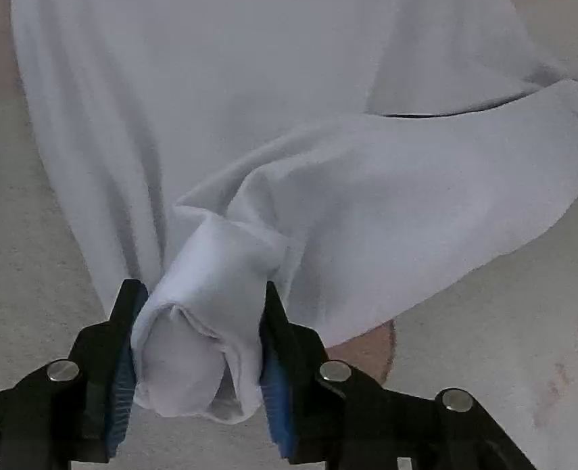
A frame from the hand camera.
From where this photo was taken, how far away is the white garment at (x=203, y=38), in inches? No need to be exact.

Approximately 8 in.

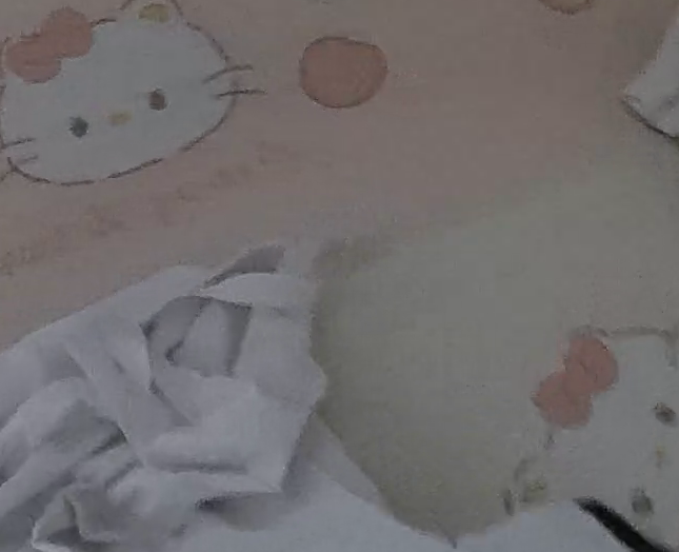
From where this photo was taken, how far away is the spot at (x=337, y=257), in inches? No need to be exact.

Approximately 13 in.

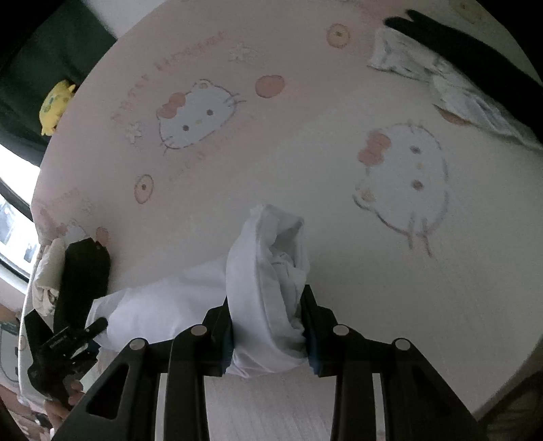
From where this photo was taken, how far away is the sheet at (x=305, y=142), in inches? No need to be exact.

Approximately 10 in.

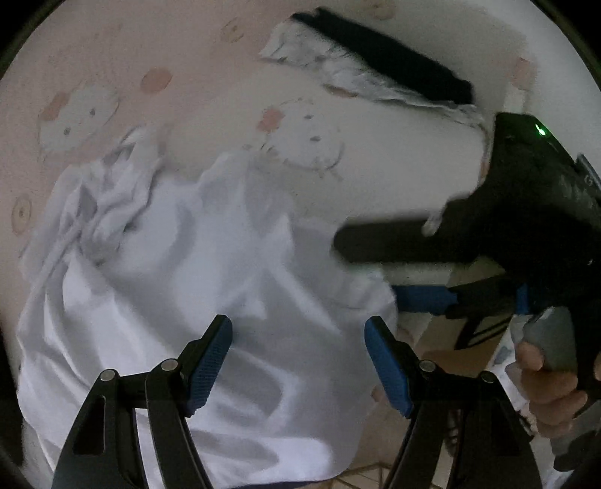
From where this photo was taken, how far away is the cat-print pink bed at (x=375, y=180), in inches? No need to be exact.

Approximately 7 in.

